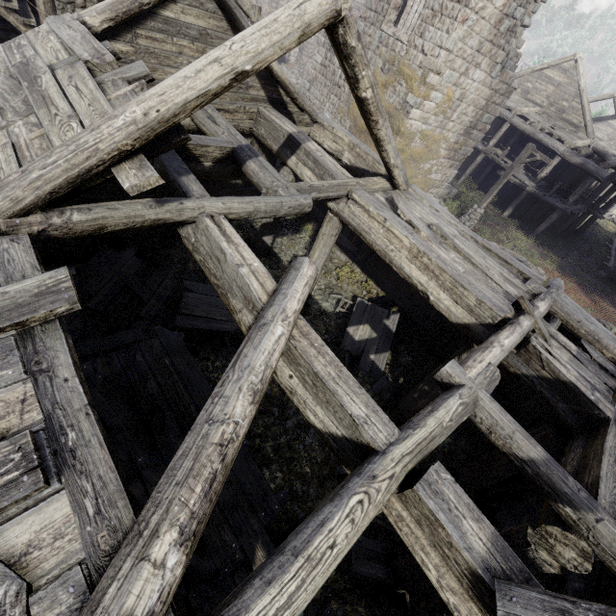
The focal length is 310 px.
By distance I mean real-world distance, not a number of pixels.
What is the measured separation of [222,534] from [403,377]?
647 centimetres

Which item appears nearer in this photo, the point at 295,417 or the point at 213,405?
the point at 213,405

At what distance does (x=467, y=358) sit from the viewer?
15.6 feet

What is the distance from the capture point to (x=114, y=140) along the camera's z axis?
3.66 m

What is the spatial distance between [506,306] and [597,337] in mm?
2185

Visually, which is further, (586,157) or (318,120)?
(586,157)

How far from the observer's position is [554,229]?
21.5 metres

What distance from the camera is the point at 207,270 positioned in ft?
16.2

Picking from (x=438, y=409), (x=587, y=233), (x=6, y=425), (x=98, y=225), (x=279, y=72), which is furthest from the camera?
(x=587, y=233)

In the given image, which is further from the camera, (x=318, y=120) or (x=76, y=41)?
(x=318, y=120)

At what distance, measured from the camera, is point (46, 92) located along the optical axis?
4.43m

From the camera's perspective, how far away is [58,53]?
5.23 meters

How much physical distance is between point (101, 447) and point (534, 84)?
30785 millimetres

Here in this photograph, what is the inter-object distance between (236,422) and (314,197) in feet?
18.7

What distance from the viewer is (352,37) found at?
4594 mm

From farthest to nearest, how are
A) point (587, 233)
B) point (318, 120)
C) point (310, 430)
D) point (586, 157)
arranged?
point (587, 233)
point (586, 157)
point (318, 120)
point (310, 430)

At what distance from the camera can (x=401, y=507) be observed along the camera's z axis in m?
3.31

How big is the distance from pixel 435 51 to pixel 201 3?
9.58 metres

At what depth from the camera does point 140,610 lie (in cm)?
170

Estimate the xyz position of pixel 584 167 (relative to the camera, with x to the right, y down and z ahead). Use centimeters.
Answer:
(1630, -825, 1814)

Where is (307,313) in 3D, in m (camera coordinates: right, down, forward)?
(-0.02, 0.18, 10.43)

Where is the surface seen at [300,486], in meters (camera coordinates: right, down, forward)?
(-0.17, 4.24, 7.31)

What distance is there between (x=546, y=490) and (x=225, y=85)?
6425 mm
